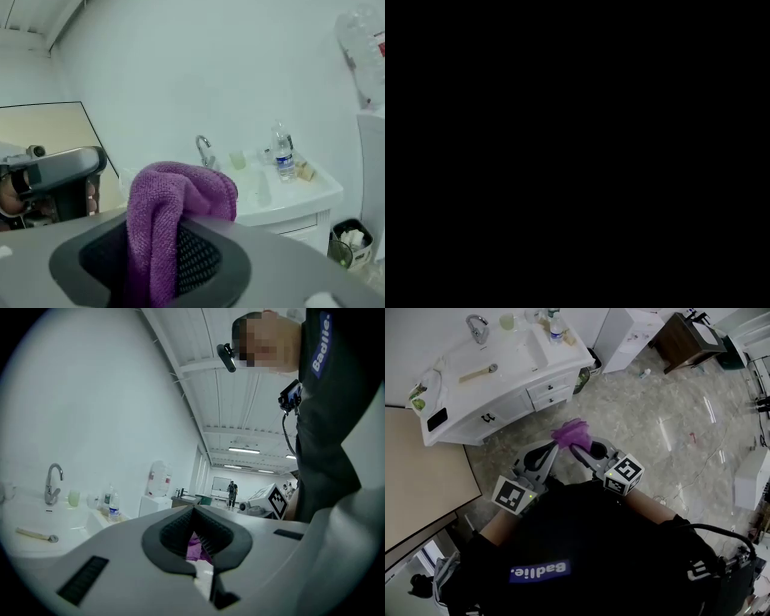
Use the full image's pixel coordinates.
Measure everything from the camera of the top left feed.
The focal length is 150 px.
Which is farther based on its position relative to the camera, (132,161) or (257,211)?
(132,161)

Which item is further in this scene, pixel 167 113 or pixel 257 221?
pixel 167 113

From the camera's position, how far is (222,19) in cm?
71.3

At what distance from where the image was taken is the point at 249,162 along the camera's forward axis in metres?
0.890

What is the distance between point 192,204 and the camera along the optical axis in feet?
0.328

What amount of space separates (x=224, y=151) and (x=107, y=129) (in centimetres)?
101.1

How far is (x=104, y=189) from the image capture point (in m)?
1.164

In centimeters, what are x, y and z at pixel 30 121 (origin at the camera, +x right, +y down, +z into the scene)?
(-125.7, -22.3, 74.8)

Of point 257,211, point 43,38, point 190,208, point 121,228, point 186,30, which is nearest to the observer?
point 121,228

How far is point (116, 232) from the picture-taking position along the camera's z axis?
0.073m

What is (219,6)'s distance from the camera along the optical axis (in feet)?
2.253

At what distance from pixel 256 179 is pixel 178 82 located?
2.378 feet

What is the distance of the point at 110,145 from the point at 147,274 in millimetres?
1373

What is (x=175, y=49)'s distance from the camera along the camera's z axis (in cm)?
84.4

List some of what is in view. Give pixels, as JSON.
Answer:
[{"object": "purple cloth", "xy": [174, 191]}]

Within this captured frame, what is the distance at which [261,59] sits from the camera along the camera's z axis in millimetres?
734

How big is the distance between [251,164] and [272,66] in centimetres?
55.3

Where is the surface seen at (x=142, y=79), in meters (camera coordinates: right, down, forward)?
(-0.350, -0.543, 0.972)
